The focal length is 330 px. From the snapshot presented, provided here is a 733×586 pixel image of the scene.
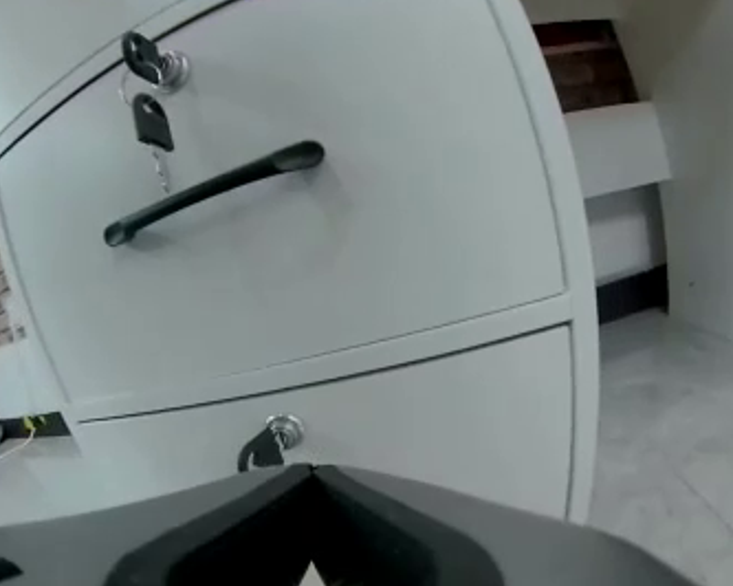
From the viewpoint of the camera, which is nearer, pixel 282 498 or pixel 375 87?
pixel 282 498

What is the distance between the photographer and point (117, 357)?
15.3 cm

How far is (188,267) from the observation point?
143 mm

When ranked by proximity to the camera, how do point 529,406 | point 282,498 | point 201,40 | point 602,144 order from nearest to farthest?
1. point 282,498
2. point 201,40
3. point 529,406
4. point 602,144

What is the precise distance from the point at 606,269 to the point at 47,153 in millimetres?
879

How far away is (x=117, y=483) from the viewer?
0.565 ft

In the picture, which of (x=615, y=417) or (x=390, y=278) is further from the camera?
(x=615, y=417)

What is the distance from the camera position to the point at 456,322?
14.9cm

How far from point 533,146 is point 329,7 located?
0.345ft

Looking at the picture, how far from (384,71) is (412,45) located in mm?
17

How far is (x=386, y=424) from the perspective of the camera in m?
0.158

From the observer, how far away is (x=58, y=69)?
11.8cm

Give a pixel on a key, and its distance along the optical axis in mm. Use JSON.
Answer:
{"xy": [150, 115], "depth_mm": 103}

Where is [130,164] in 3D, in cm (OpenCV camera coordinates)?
(-11.3, -6.5, 13.2)

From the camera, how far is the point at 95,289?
0.145 m

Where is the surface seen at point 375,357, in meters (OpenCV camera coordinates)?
(0.004, 0.030, 0.150)

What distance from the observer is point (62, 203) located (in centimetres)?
13.5

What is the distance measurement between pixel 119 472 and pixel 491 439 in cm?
23.5
